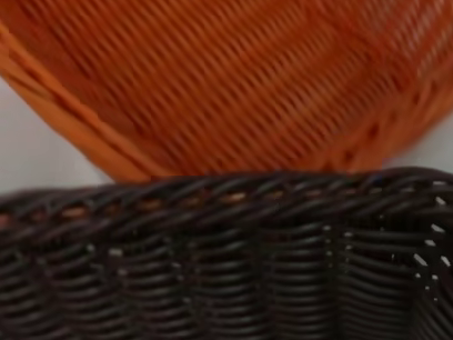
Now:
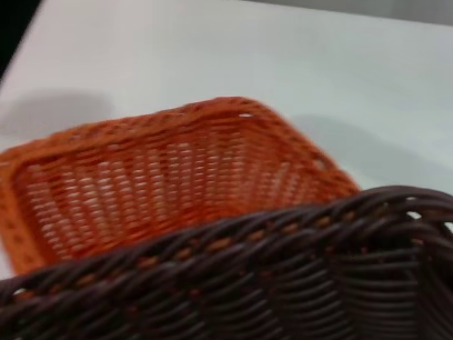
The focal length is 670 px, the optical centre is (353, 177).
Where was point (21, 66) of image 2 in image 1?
out of view
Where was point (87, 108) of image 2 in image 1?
out of view
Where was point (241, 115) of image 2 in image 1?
out of view
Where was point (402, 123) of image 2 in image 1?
out of view
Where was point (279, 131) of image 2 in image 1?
out of view
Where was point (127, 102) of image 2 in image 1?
out of view
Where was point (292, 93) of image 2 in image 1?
out of view
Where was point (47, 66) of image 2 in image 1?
out of view
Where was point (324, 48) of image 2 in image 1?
out of view
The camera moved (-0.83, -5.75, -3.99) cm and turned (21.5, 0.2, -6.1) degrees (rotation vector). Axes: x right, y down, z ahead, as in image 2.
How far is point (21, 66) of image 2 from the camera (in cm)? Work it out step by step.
Match in image 1: out of view, so can't triangulate
Depth by eye ~ 69.0 cm
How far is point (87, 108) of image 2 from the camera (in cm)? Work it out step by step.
Match in image 1: out of view, so can't triangulate
Depth by eye ~ 66.0 cm
